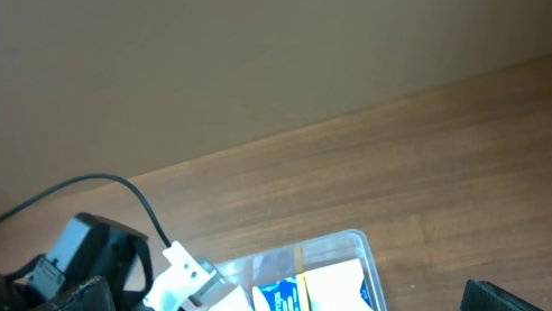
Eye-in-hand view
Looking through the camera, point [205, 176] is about 804 mm away.
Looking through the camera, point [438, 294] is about 463 mm away.
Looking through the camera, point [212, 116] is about 779 mm away.
